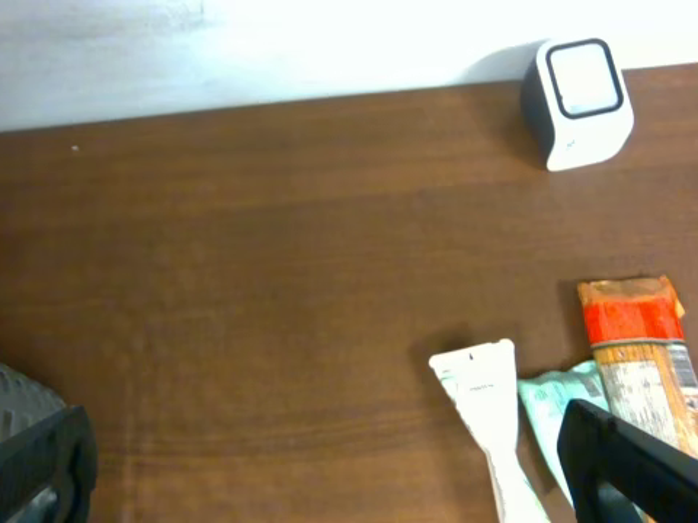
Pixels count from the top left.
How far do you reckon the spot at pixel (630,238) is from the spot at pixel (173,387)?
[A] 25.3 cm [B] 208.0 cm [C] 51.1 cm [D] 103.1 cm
C
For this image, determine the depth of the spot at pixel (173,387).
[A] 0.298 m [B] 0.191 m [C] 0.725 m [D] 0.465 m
D
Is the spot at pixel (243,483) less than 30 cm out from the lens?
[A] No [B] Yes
A
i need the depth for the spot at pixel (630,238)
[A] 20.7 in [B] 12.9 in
A
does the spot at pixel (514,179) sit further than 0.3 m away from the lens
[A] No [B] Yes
B
